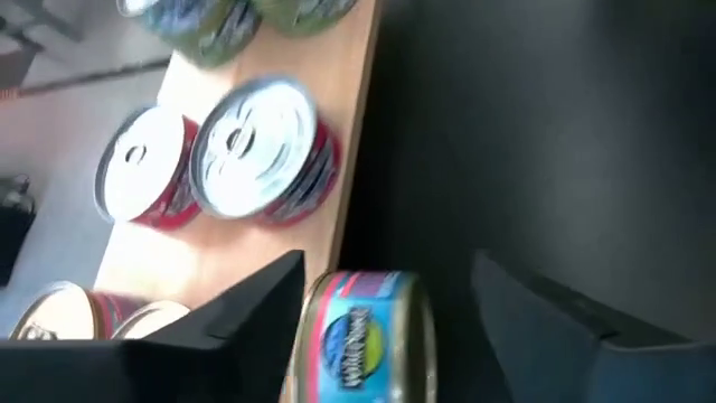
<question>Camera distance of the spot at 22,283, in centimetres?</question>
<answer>191.8</answer>
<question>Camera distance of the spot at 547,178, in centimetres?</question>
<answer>20.2</answer>
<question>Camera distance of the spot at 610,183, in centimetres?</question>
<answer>18.9</answer>
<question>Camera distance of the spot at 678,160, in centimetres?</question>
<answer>17.9</answer>
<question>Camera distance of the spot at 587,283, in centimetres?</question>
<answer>17.9</answer>
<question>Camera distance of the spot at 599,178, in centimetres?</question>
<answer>19.1</answer>
